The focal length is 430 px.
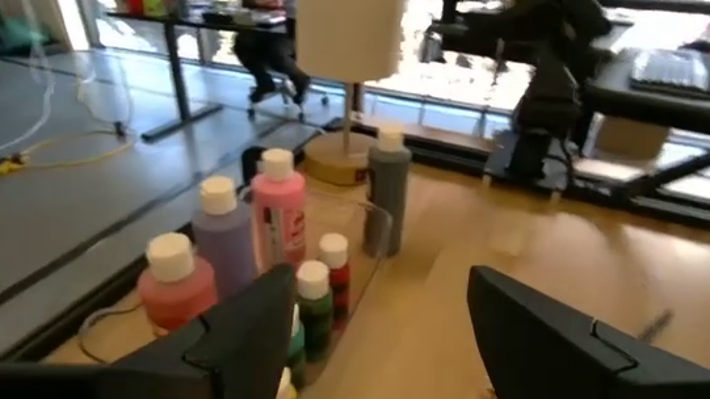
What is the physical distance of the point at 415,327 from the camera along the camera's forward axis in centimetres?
44.3

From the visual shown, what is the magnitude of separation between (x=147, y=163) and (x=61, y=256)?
881 mm

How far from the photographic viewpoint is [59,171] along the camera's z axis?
2369mm

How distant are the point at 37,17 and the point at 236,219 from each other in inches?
201.48

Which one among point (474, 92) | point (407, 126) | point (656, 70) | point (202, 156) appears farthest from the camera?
point (474, 92)

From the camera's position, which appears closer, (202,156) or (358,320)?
(358,320)

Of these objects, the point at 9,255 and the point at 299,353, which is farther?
the point at 9,255

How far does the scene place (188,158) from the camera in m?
2.592

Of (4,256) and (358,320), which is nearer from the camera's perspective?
(358,320)

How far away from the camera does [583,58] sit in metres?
0.946

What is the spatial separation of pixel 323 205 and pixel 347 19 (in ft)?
0.855

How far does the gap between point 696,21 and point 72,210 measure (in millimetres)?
3693

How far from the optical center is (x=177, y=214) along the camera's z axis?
2.085m

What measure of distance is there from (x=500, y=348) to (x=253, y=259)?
1.044 feet

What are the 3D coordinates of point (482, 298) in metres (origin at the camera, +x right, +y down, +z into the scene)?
(0.029, 0.023, 0.097)

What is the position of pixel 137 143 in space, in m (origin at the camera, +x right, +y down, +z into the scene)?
(-1.424, -0.365, 2.727)

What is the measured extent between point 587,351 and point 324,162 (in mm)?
632

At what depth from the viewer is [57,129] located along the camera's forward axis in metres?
2.838

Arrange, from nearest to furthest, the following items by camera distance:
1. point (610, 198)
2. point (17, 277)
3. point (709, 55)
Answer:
1. point (610, 198)
2. point (709, 55)
3. point (17, 277)

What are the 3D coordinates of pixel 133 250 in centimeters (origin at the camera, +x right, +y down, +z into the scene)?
(-97.8, 22.2, 182.9)

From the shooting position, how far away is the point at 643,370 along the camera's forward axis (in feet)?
0.191

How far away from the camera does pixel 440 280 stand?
0.507 m

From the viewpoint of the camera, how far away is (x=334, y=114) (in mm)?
3172
